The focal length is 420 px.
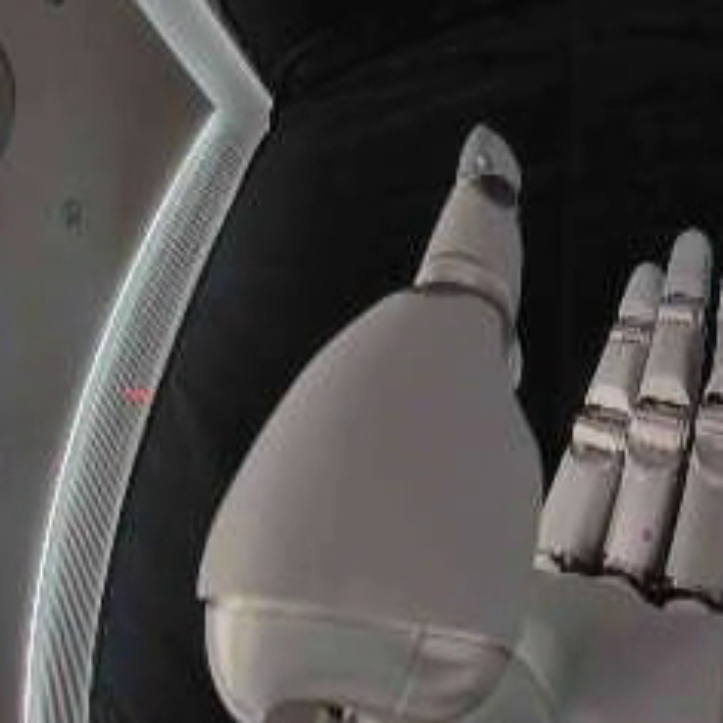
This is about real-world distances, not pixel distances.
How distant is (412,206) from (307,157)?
0.556m

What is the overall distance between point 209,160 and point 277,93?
0.383 m

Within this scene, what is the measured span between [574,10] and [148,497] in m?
1.828

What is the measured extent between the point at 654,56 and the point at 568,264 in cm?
50.1

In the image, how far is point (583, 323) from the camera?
25.44 inches

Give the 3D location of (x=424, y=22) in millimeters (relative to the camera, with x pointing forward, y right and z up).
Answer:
(1183, 148, 884)

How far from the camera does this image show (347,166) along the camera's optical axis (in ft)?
3.986

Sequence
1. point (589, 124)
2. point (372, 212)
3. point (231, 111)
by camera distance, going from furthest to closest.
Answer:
point (231, 111) → point (372, 212) → point (589, 124)

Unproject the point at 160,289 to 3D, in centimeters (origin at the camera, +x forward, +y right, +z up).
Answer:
(153.7, -77.1, 20.0)

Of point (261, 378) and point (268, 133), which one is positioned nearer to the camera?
point (261, 378)

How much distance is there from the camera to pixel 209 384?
4.370 ft

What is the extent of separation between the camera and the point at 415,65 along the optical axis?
118.7cm

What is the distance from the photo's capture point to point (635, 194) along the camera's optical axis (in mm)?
636

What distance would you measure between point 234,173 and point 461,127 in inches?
40.51

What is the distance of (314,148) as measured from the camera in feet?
4.515

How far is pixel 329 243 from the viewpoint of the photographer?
114.9cm

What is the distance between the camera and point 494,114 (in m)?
0.913

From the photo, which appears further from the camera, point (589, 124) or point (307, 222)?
point (307, 222)

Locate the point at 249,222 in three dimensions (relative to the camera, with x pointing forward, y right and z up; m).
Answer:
(1.489, -0.417, 0.388)

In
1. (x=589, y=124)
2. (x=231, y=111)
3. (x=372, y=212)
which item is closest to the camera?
(x=589, y=124)

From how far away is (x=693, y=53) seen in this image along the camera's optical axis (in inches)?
24.08

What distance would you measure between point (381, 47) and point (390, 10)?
110 millimetres

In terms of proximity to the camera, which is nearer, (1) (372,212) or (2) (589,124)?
(2) (589,124)
